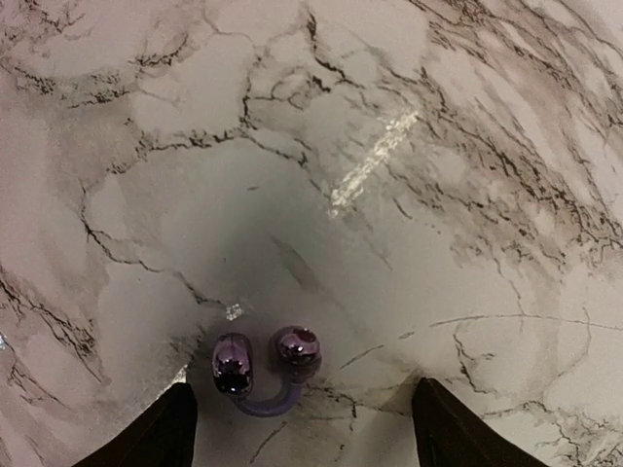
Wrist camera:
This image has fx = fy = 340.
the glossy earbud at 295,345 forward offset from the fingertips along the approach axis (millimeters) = 6
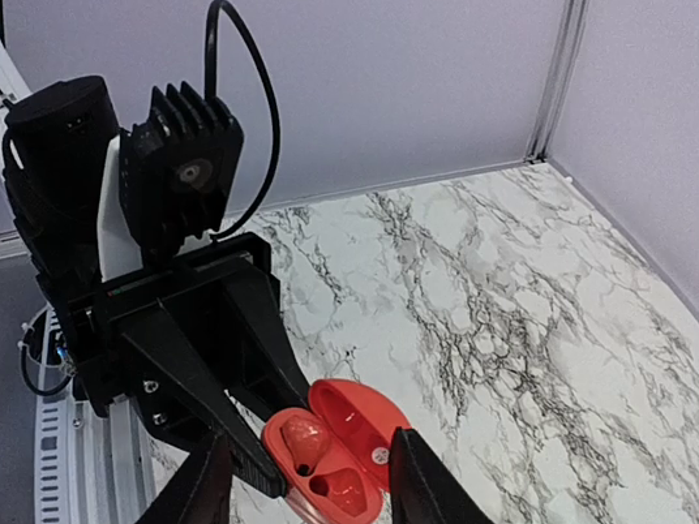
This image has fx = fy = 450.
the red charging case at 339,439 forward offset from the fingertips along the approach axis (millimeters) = 31
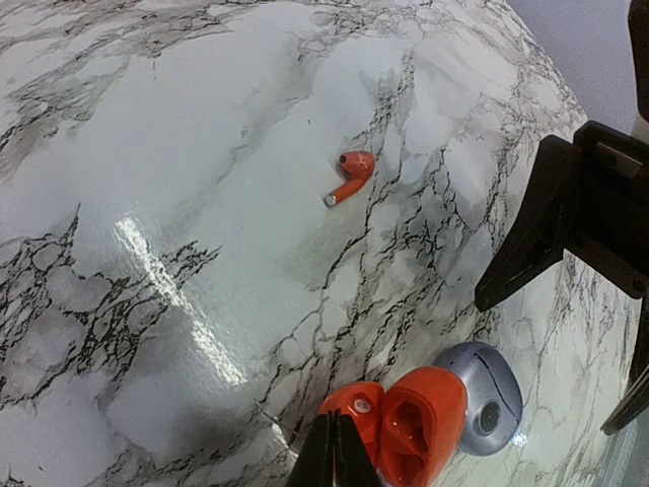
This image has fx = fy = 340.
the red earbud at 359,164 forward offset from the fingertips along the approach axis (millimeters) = 91
